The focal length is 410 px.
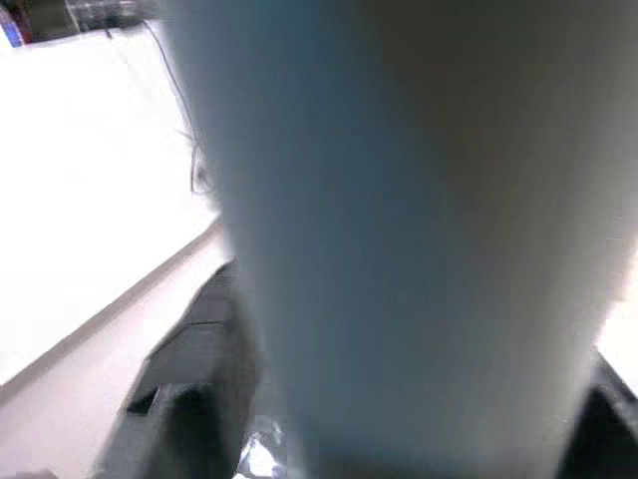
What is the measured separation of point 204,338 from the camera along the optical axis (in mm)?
67

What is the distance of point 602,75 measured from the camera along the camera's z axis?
0.04m

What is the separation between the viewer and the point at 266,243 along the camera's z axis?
53 millimetres

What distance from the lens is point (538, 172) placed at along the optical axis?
0.04 m

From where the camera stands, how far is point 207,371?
62 mm

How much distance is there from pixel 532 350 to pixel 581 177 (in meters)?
0.02

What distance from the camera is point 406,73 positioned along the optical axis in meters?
0.04

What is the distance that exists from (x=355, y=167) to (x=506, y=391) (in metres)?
0.04

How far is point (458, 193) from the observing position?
0.143ft

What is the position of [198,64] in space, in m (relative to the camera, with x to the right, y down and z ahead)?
(-0.014, -0.020, 0.046)

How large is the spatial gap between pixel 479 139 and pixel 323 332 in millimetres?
32

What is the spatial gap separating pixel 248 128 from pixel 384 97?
16mm

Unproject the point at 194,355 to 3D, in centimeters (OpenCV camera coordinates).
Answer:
(-2.0, 1.9, 6.5)

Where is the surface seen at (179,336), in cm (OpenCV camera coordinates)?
(-2.5, 1.8, 7.0)

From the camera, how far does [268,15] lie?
4.0cm

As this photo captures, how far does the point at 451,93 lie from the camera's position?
0.04 metres
